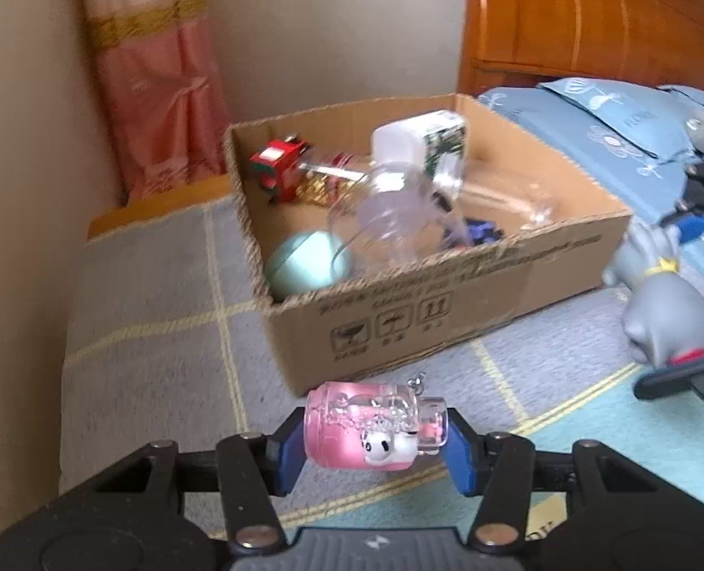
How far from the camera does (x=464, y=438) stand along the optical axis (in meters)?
0.113

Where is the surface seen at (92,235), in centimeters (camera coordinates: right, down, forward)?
(-26.6, -5.6, 35.4)

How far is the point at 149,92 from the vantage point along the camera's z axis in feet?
2.045

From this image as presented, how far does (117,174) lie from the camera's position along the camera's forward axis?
71.3 centimetres

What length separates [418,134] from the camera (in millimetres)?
306

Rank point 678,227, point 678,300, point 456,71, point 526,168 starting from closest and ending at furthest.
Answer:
point 678,300 < point 678,227 < point 526,168 < point 456,71

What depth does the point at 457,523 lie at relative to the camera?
17.3 centimetres

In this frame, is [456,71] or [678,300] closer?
[678,300]

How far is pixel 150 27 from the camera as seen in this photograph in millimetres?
523

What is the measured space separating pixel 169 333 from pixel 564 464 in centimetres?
25.2

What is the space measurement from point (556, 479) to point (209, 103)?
0.816 metres

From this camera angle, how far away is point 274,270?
25.1cm

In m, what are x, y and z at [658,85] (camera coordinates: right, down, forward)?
(1.172, -0.828, 1.116)

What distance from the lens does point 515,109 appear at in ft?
2.889

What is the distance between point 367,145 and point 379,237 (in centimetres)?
23.0

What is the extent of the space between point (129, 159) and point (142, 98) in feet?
0.458

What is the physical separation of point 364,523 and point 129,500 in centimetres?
14.9

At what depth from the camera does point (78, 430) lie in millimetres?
204

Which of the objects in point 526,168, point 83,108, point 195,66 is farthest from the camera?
point 195,66

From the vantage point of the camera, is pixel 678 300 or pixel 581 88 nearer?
pixel 678 300

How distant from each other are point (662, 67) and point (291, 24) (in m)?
1.375

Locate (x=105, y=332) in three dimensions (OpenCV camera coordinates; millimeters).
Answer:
(-184, 31, 262)

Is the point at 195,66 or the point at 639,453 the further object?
the point at 195,66
